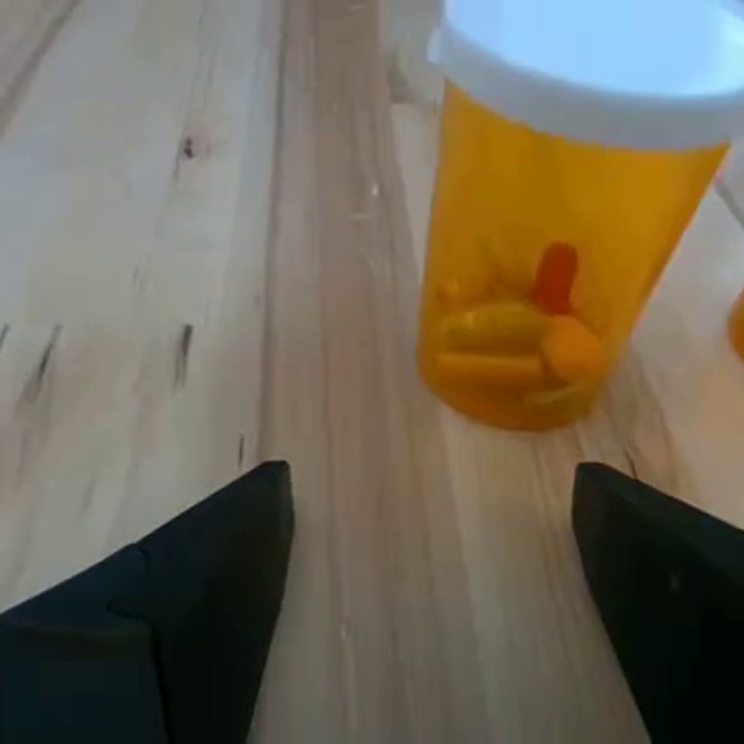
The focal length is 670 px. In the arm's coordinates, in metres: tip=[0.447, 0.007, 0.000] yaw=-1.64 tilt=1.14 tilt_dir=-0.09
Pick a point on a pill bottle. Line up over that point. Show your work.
Pill bottle: pixel (606, 91)
Spot straight below the gripper: (434, 507)
Error right in the image ≈ 0.013 m
Error up in the image ≈ 0.010 m
Image right, in the arm's axes = (cos(yaw), sin(yaw)) = (cos(-1.64), sin(-1.64)) = (-0.069, -0.998)
Image up, in the arm's axes = (-sin(yaw), cos(yaw)) = (0.998, -0.069)
Move = error right × image right + error up × image up = 0.013 × (-0.069, -0.998) + 0.010 × (0.998, -0.069) = (0.009, -0.014) m
New position = tip + move = (0.447, 0.007) + (0.009, -0.014) = (0.456, -0.007) m
Length of the move = √(0.009² + (-0.014)²) = 0.017 m
Lined up before moving (within 0.02 m)? 0.017 < 0.02, so yes
